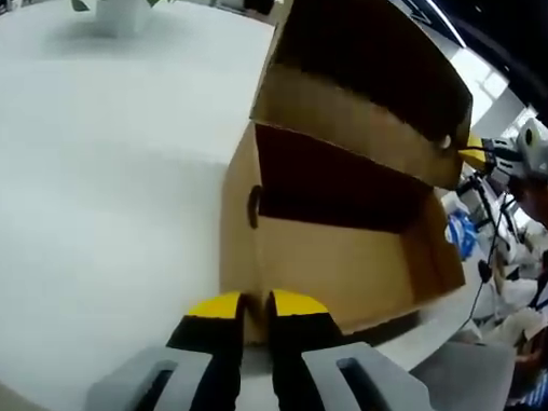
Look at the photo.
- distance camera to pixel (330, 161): 21.3 centimeters
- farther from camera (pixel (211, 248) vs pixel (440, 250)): pixel (440, 250)
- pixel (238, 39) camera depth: 51.0 centimeters
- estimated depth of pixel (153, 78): 27.7 centimeters
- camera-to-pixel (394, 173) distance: 24.5 centimeters
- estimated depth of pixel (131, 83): 25.0 centimeters
